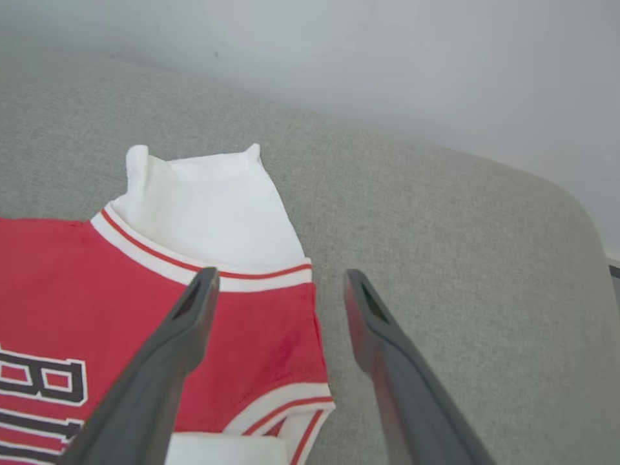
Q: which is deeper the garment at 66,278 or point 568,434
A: Point 568,434
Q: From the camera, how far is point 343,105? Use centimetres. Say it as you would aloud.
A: Fifty-one centimetres
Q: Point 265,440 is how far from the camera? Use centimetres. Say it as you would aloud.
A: Seventeen centimetres
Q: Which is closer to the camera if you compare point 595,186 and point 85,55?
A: Point 85,55
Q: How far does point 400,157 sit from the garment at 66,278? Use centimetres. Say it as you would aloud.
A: Thirty centimetres
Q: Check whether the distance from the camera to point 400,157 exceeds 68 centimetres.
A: No
